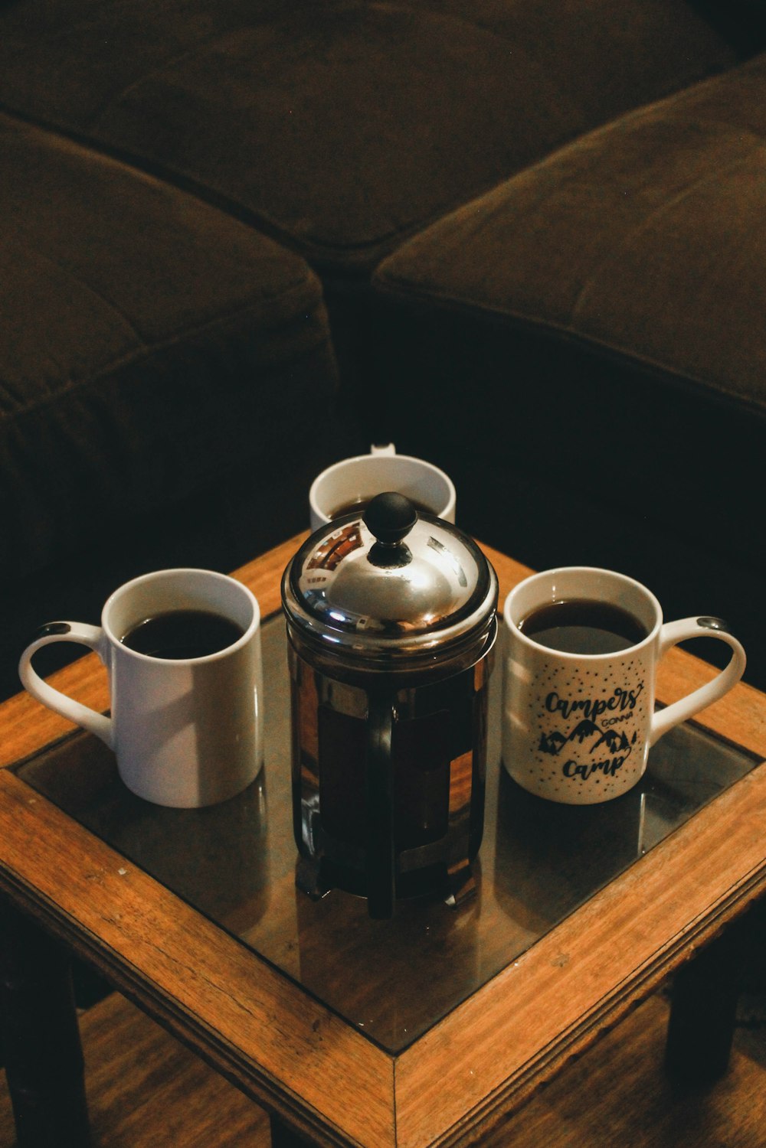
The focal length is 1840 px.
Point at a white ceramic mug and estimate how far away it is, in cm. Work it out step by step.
Location: (170, 695)
Opposite edges: (126, 582), (218, 800)
Apparent size = √((218 − 126)² + (800 − 582)²) = 237 px
Actual size ≈ 12.6 cm
Distance = focal length × actual size / apparent size = 1840 × 12.6 / 237 = 97.8 cm
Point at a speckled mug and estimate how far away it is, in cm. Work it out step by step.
Location: (593, 693)
Opposite edges: (533, 791), (653, 594)
Apparent size = √((653 − 533)² + (791 − 594)²) = 231 px
Actual size ≈ 12.3 cm
Distance = focal length × actual size / apparent size = 1840 × 12.3 / 231 = 98.0 cm
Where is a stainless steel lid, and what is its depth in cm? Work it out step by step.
Location: (391, 585)
Opposite edges: (283, 583), (496, 588)
Apparent size = √((496 − 283)² + (588 − 583)²) = 213 px
Actual size ≈ 10.1 cm
Distance = focal length × actual size / apparent size = 1840 × 10.1 / 213 = 87.2 cm
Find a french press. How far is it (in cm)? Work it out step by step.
Location: (388, 702)
Opposite edges: (388, 916), (391, 496)
Apparent size = √((391 − 388)² + (916 − 496)²) = 420 px
Actual size ≈ 20.4 cm
Distance = focal length × actual size / apparent size = 1840 × 20.4 / 420 = 89.4 cm
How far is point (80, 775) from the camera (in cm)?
102.1
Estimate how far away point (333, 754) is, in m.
0.92
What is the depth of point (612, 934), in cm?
92.5
